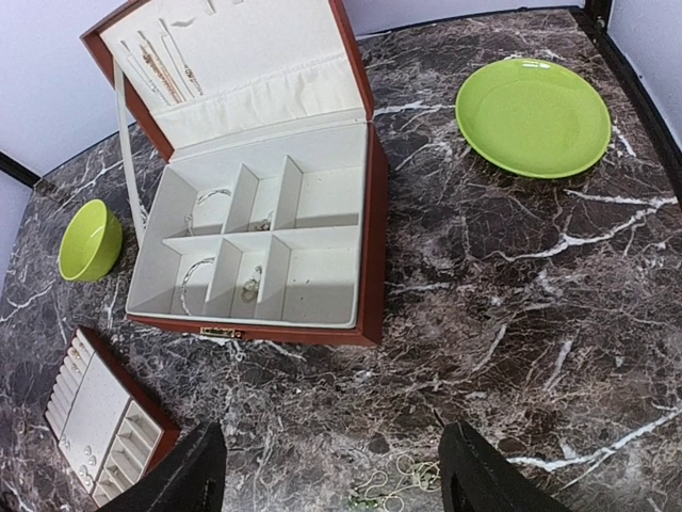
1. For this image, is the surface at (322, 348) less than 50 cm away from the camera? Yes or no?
yes
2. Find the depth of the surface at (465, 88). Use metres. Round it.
about 0.31 m
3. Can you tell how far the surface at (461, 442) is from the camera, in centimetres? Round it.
about 8 cm
